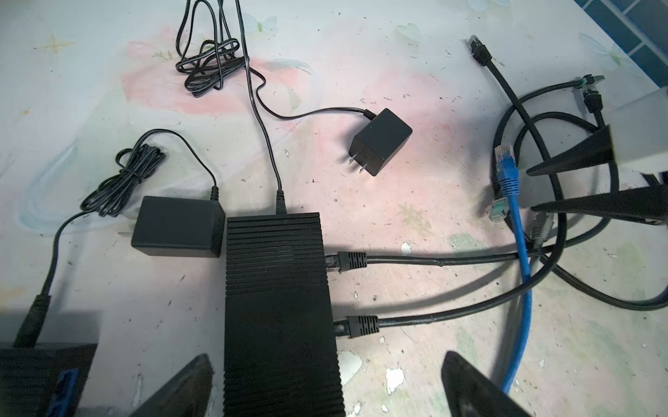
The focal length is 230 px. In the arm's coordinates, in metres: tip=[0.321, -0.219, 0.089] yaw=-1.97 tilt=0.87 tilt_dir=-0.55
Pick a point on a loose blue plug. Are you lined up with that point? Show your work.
Loose blue plug: pixel (506, 159)
Spot straight below the gripper: (307, 352)
Gap right in the picture ~ 0.173 m
Gap up in the picture ~ 0.141 m
Picture right, in the arm's axes = (cos(yaw), sin(yaw)) = (cos(-1.97), sin(-1.97)) = (-0.389, -0.921)
Picture up, in the arm's axes = (-sin(yaw), cos(yaw)) = (0.921, -0.389)
Move = gap right * picture right + gap up * picture up = 0.173 * (-0.389, -0.921) + 0.141 * (0.921, -0.389) = (0.063, -0.214) m
Goal = tip + move = (0.321, -0.219) + (0.063, -0.214) = (0.384, -0.433) m
Length of the move = sqrt(0.063**2 + (-0.214)**2) = 0.223 m
Lined up (within 0.02 m)? 0.223 >= 0.02, so no
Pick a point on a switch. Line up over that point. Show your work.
Switch: pixel (275, 288)
Spot straight below the gripper: (307, 352)
Gap right in the picture ~ -0.022 m
Gap up in the picture ~ 0.035 m
Picture right, in the arm's axes = (cos(yaw), sin(yaw)) = (cos(-1.97), sin(-1.97)) = (-0.389, -0.921)
Picture up, in the arm's axes = (-sin(yaw), cos(yaw)) = (0.921, -0.389)
Move = gap right * picture right + gap up * picture up = -0.022 * (-0.389, -0.921) + 0.035 * (0.921, -0.389) = (0.041, 0.007) m
Goal = tip + move = (0.321, -0.219) + (0.041, 0.007) = (0.362, -0.212) m
Length of the move = sqrt(0.041**2 + 0.007**2) = 0.042 m
Already lined up (within 0.02 m)? 0.042 >= 0.02, so no
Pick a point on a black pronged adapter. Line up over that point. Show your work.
Black pronged adapter: pixel (379, 141)
Spot straight below the gripper: (307, 352)
Gap right in the picture ~ 0.061 m
Gap up in the picture ~ 0.157 m
Picture right, in the arm's axes = (cos(yaw), sin(yaw)) = (cos(-1.97), sin(-1.97)) = (-0.389, -0.921)
Picture up, in the arm's axes = (-sin(yaw), cos(yaw)) = (0.921, -0.389)
Move = gap right * picture right + gap up * picture up = 0.061 * (-0.389, -0.921) + 0.157 * (0.921, -0.389) = (0.121, -0.117) m
Goal = tip + move = (0.321, -0.219) + (0.121, -0.117) = (0.442, -0.336) m
Length of the move = sqrt(0.121**2 + (-0.117)**2) = 0.168 m
Already lined up (within 0.02 m)? 0.168 >= 0.02, so no
